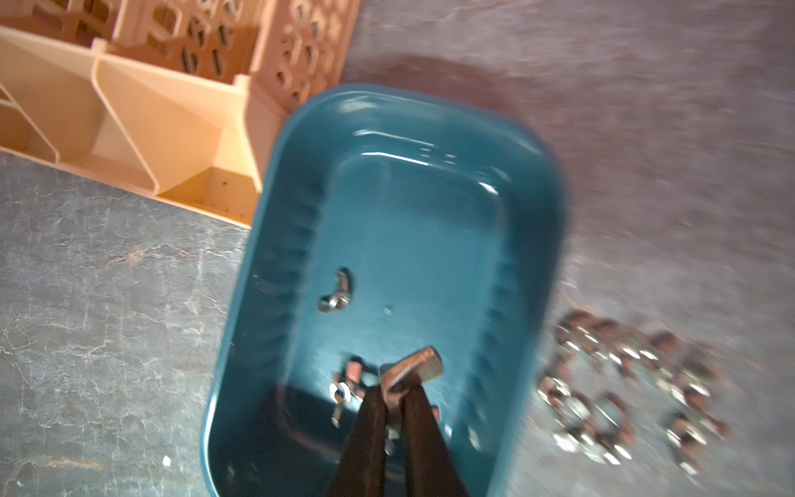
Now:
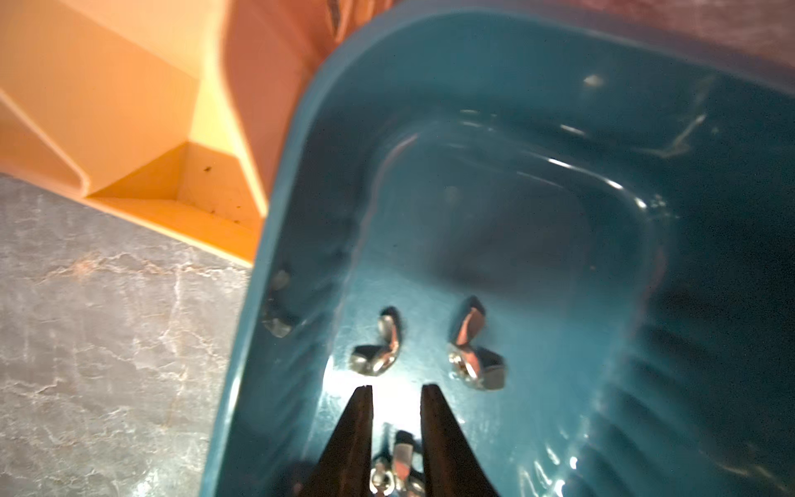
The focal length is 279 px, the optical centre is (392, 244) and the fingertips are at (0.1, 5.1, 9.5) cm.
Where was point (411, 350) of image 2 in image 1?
[358, 295]
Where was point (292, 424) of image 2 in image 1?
[275, 355]
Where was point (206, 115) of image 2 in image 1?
[225, 151]
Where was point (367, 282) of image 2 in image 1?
[327, 250]
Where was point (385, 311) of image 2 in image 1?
[340, 269]
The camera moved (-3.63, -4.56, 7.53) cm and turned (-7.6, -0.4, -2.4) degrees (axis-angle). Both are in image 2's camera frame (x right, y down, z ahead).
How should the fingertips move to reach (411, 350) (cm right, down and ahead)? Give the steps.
Same point in image 1: (358, 295)
Lens distortion: small
With the camera's turn undone = (358, 295) rotated by (7.6, 0.4, 2.4) degrees = (359, 256)
Disparity in y = 256 - 350 = -94 px
Pixels from centre = 256 - 244 = 12 px
Depth = (focal length × move down - pixels from centre × move ahead) / disparity = (279 × (-4.56) - 12 × 7.53) / (-94) = (-1272.24 - 90.36) / (-94) = -1362.6 / (-94) = 14.5 cm
Right of the camera ≈ 1.0 cm
Down from the camera ≈ 5.1 cm
From the fingertips = (right, down, depth) - fingertips = (1.0, 5.1, 14.5) - (0.1, 5.1, 9.5) = (0.9, 0.0, 5.0) cm
Between the fingers? no
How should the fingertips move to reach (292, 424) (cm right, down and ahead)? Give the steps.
Same point in image 1: (275, 355)
Lens distortion: small
With the camera's turn undone = (275, 355) rotated by (7.6, 0.4, 2.4) degrees = (278, 309)
Disparity in y = 309 - 424 = -115 px
Pixels from centre = 309 - 244 = 65 px
Depth = (focal length × move down - pixels from centre × move ahead) / disparity = (279 × (-4.56) - 65 × 7.53) / (-115) = (-1272.24 - 489.45) / (-115) = -1761.69 / (-115) = 15.3 cm
Right of the camera ≈ -5.5 cm
Down from the camera ≈ 9.2 cm
From the fingertips = (right, down, depth) - fingertips = (-5.5, 9.2, 15.3) - (0.1, 5.1, 9.5) = (-5.6, 4.1, 5.8) cm
Between the fingers? no
